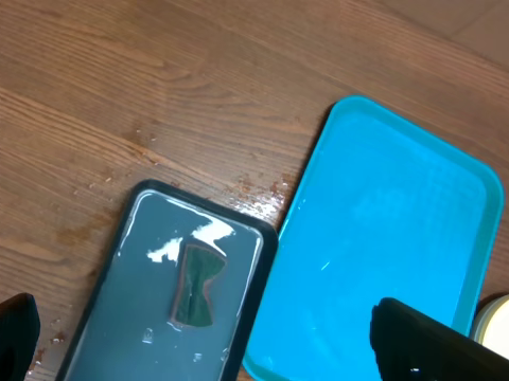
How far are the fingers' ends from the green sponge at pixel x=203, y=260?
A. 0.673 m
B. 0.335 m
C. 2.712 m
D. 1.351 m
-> B
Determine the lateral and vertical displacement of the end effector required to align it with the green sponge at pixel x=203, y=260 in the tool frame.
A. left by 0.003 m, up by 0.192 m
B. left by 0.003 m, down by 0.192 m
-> B
